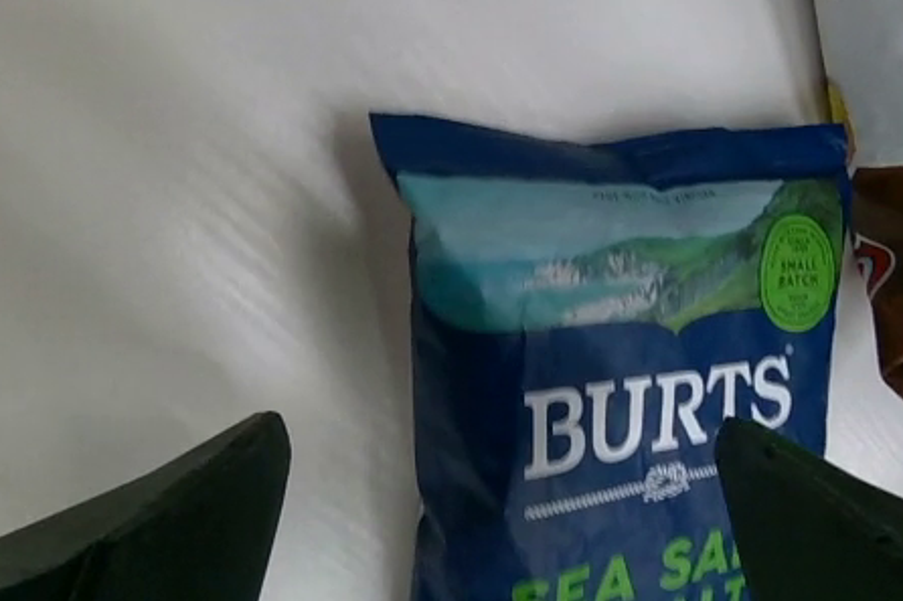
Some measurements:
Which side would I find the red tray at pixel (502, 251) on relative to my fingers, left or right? I don't see the red tray anywhere in the frame.
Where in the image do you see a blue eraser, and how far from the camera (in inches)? I don't see the blue eraser anywhere in the frame.
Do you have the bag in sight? yes
